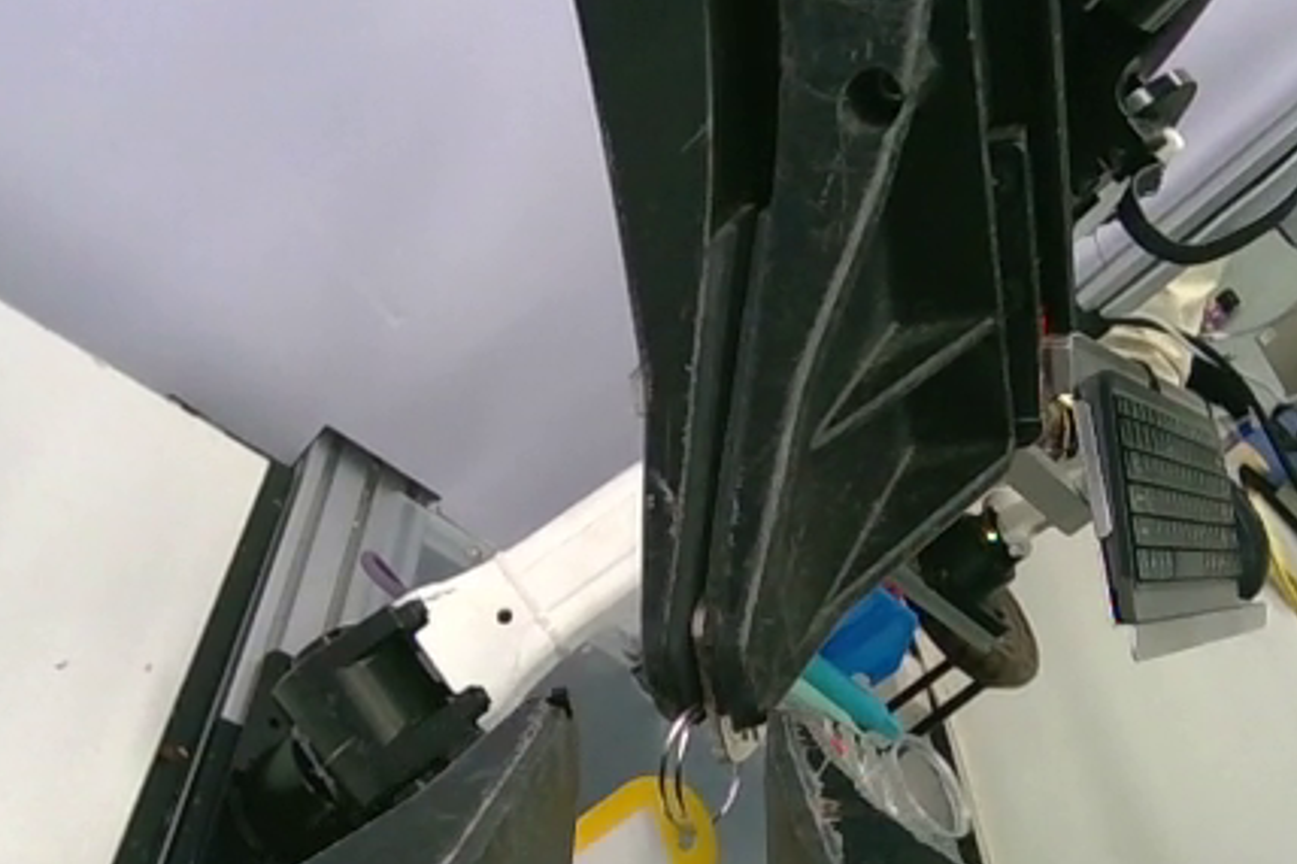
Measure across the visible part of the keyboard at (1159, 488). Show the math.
Real size: about 14.9 cm
Edge pixels: (1142, 382), (1181, 615)
Size in the image = sqrt((1181 - 1142)^2 + (615 - 382)^2) = 236 px
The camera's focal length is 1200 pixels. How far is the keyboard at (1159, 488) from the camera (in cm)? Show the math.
Distance = focal length * real size / size in the image = 1200 * 14.9 / 236 = 75.8 cm
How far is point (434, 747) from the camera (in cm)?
50.0
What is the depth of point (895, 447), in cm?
18.6
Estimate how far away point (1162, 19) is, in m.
0.247
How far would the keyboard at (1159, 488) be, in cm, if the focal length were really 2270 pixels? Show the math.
Distance = focal length * real size / size in the image = 2270 * 14.9 / 236 = 143.3 cm
